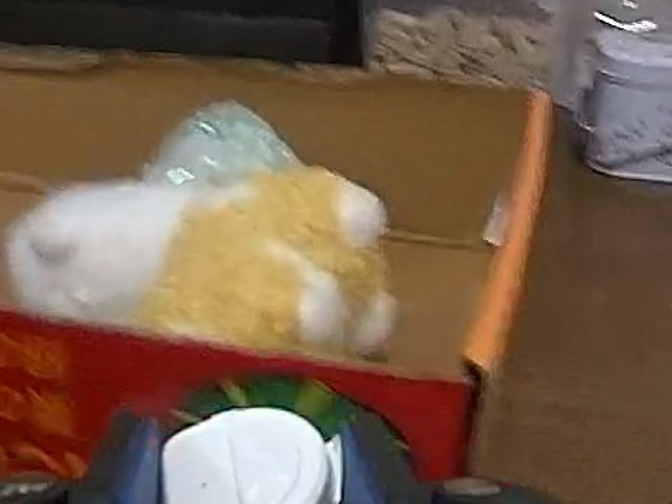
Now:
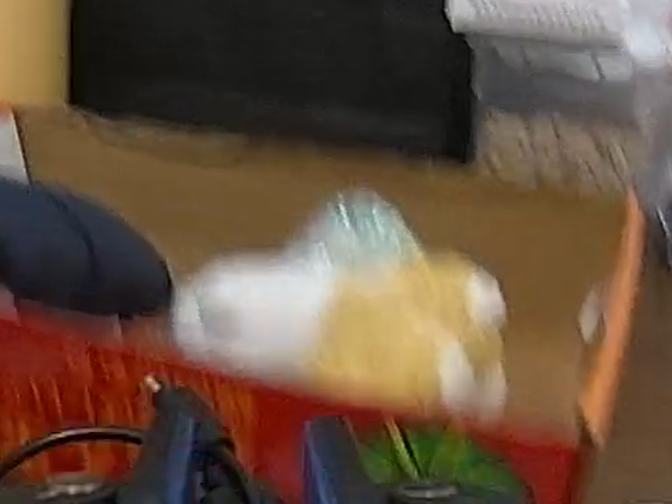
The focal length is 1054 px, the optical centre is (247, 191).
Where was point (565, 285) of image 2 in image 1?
[467, 195]
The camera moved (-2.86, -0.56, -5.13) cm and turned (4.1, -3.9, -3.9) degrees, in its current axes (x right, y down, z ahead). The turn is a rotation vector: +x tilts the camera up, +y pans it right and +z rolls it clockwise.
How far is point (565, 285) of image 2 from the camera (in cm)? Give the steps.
In image 1: (467, 195)
Lens distortion: too large to triangulate
Estimated depth ≈ 46.5 cm
